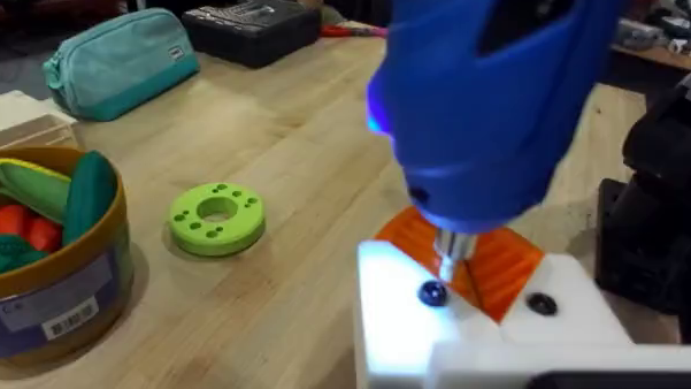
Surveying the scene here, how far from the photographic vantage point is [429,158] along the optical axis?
0.123 metres

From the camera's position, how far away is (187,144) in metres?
0.512

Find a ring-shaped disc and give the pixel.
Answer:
(216, 218)

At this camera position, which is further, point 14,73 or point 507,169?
point 14,73

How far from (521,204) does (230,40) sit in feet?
2.217

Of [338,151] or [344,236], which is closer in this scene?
[344,236]

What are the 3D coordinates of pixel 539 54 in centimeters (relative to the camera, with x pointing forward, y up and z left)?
(9.9, 3.3, -4.5)

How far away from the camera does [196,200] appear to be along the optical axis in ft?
1.311

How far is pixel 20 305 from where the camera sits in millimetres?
233

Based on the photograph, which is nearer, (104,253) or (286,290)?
(104,253)

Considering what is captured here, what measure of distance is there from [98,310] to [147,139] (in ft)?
0.932

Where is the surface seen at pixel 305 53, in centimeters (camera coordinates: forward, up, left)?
(79.6, 26.8, 7.7)

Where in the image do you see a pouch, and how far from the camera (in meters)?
[118,59], 0.541 meters

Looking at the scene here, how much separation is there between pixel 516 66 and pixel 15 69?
1564 millimetres

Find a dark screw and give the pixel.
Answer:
[432, 294]

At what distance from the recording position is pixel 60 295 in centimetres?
24.7

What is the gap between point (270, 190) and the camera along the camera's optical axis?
457mm

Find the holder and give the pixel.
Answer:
(435, 318)

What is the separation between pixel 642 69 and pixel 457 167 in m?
1.814

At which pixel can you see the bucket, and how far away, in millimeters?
(56,289), 243 millimeters

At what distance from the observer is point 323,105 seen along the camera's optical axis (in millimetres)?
632

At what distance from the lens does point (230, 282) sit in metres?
0.353
